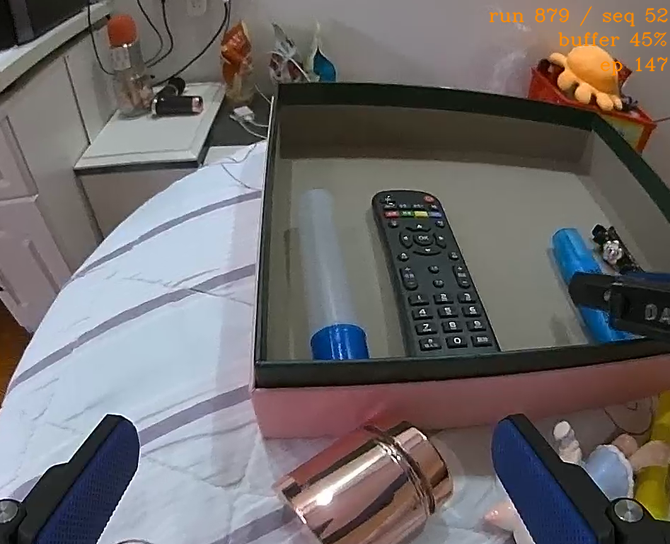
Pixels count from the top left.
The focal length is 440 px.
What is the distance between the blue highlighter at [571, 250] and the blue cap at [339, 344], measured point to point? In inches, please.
Close to 6.5 inches.
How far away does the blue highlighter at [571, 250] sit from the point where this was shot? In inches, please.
Approximately 9.6 inches.
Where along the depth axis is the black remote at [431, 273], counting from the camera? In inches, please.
Depth: 8.8 inches.
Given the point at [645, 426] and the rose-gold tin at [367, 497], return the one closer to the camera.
The rose-gold tin at [367, 497] is closer to the camera.
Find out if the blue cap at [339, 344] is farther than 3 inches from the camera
Yep
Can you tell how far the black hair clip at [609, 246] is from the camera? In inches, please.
That's 10.1 inches.
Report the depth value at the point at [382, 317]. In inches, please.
The point at [382, 317] sits about 8.7 inches away.
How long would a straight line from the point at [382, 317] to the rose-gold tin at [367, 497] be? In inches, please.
Around 4.2 inches, point to point.
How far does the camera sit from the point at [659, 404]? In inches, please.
The depth is 7.1 inches.
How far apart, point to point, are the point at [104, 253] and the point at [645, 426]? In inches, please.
About 13.4 inches.
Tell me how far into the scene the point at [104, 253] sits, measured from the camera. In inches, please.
The point at [104, 253] sits about 9.9 inches away.
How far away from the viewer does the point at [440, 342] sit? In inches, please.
7.5 inches from the camera.
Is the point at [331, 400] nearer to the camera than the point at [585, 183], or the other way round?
Should be the point at [331, 400].
